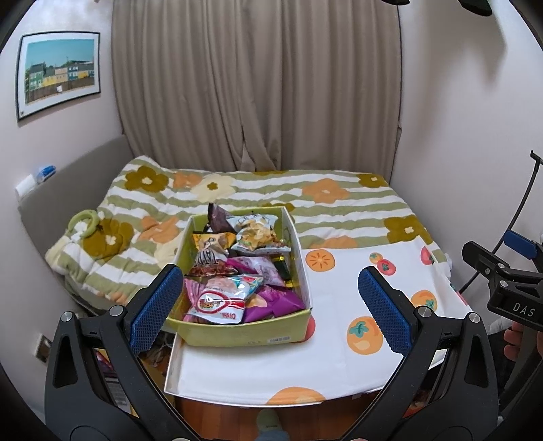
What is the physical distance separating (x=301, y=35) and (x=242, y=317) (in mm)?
1507

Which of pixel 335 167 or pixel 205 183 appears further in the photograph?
pixel 335 167

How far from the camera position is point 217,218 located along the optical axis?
464 mm

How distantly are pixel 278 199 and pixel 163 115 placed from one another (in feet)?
3.51

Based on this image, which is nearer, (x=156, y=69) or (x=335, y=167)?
(x=156, y=69)

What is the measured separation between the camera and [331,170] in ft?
4.75

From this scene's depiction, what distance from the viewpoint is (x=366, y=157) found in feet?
4.90

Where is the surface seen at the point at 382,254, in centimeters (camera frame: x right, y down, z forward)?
(33.3, 13.9, 54.7)

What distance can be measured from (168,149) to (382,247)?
1575mm

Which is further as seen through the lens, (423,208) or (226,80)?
(226,80)

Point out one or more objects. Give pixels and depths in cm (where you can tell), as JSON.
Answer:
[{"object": "chip bag", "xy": [255, 234], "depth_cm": 40.8}, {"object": "red-and-white bag", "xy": [221, 302], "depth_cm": 31.0}, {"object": "striped flower quilt", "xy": [305, 200], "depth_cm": 114.9}, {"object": "green ring", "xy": [84, 221]}, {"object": "yellow-green box", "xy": [237, 333], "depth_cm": 28.9}]

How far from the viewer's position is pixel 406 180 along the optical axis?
1.24 m

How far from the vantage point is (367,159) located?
149.7 centimetres

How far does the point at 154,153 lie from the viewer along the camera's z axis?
1434 millimetres

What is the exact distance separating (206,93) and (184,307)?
1370mm

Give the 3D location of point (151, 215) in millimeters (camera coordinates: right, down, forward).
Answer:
(-631, 41, 981)

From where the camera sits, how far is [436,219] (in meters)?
0.93

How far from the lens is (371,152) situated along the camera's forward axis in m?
1.45
